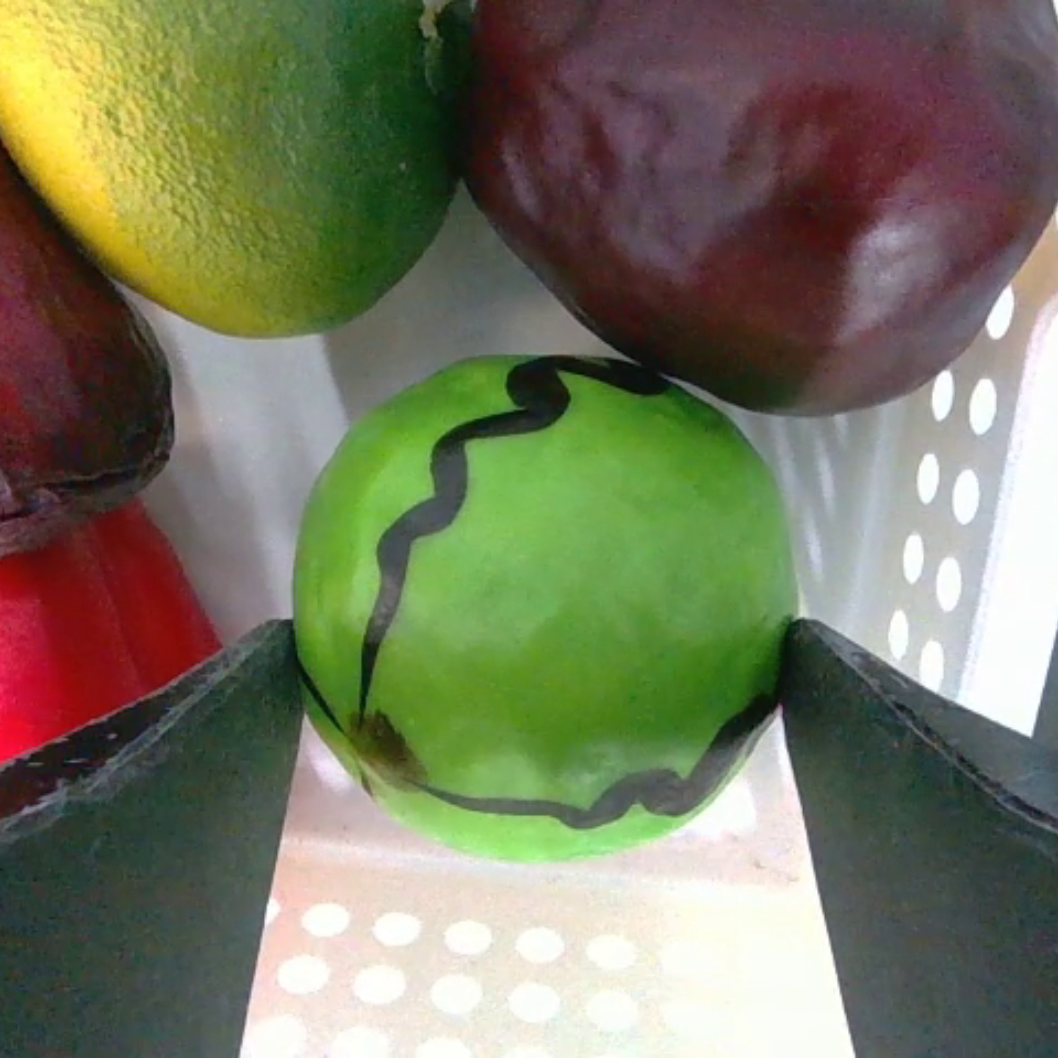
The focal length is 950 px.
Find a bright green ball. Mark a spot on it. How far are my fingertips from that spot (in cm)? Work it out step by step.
Where the fingertips would meet: pixel (544, 642), depth ≈ 14.9 cm
Bright green ball: pixel (543, 563), depth ≈ 11.6 cm
Forward = object depth − fingertip depth = 11.6 − 14.9 = -3.3 cm
Right of the fingertips ≈ 0.0 cm
Down from the fingertips ≈ -1.3 cm
Distance = √(forward² + right² + down²) = √((-3.3)² + 0.0² + (-1.3)²) = 3.5 cm
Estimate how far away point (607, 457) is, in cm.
12.1
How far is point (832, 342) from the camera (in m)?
0.122
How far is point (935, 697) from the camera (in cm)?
9.8
